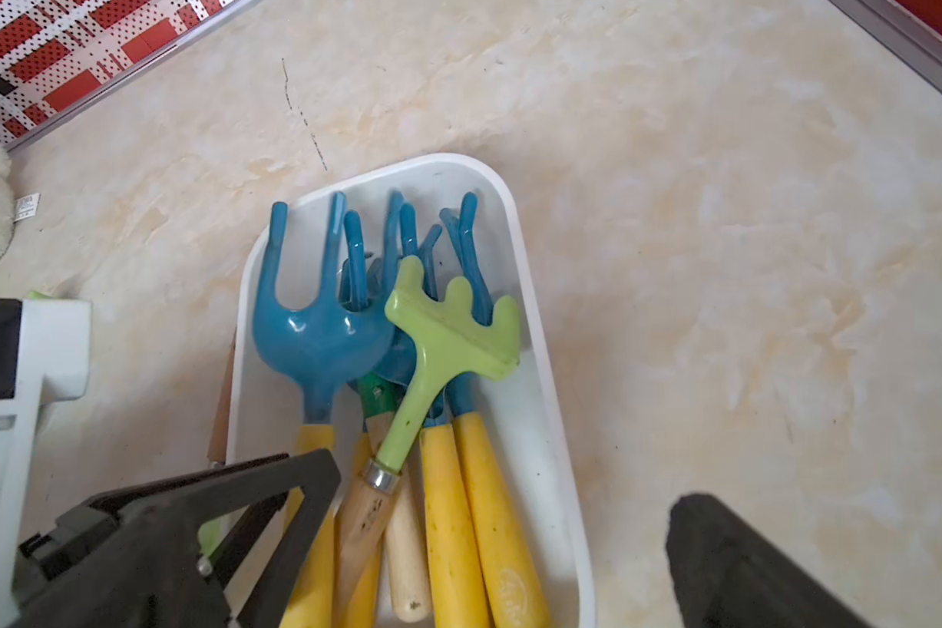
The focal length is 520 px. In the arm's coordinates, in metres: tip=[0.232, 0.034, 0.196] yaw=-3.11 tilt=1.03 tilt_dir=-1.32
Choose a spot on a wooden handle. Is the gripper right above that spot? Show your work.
Wooden handle: pixel (513, 585)
Going straight down, the gripper lands at: (560, 557)
Gap right in the picture ≈ -0.018 m
Gap up in the picture ≈ -0.010 m
Picture right, in the arm's axes = (cos(yaw), sin(yaw)) = (cos(-3.11), sin(-3.11)) = (-1.000, -0.032)
Picture up, in the arm's axes = (-sin(yaw), cos(yaw)) = (0.032, -1.000)
Move = gap right × picture right + gap up × picture up = -0.018 × (-1.000, -0.032) + (-0.010) × (0.032, -1.000) = (0.018, 0.011) m
New position = tip + move = (0.232, 0.034) + (0.018, 0.011) = (0.250, 0.045) m
Length of the move = √(0.018² + 0.011²) = 0.021 m
Lined up (within 0.02 m)? 0.021 ≥ 0.02, so no
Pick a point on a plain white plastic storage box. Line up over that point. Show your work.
Plain white plastic storage box: pixel (431, 188)
Going straight down, the gripper lands at: (560, 557)
Gap right in the picture ≈ -0.045 m
Gap up in the picture ≈ 0.178 m
Picture right, in the arm's axes = (cos(yaw), sin(yaw)) = (cos(-3.11), sin(-3.11)) = (-1.000, -0.032)
Picture up, in the arm's axes = (-sin(yaw), cos(yaw)) = (0.032, -1.000)
Move = gap right × picture right + gap up × picture up = -0.045 × (-1.000, -0.032) + 0.178 × (0.032, -1.000) = (0.051, -0.177) m
New position = tip + move = (0.232, 0.034) + (0.051, -0.177) = (0.283, -0.143) m
Length of the move = √(0.051² + (-0.177)²) = 0.184 m
Lined up to begin with (within 0.02 m)? 0.184 ≥ 0.02, so no
